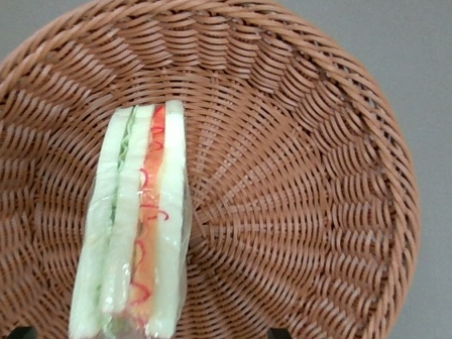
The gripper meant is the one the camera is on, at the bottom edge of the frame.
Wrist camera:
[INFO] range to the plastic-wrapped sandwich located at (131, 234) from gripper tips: 5 cm.
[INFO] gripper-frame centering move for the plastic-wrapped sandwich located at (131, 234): 1 cm to the left / 3 cm up.
